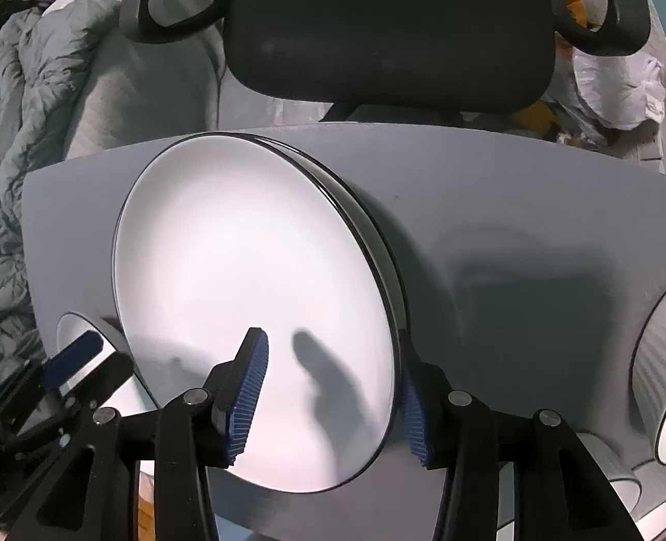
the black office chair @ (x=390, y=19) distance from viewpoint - 29.0cm
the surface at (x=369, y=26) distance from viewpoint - 30.0cm
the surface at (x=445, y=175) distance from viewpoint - 13.0cm
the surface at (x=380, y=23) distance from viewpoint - 29.5cm
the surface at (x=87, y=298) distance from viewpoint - 22.7cm
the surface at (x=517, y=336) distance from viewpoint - 13.7cm
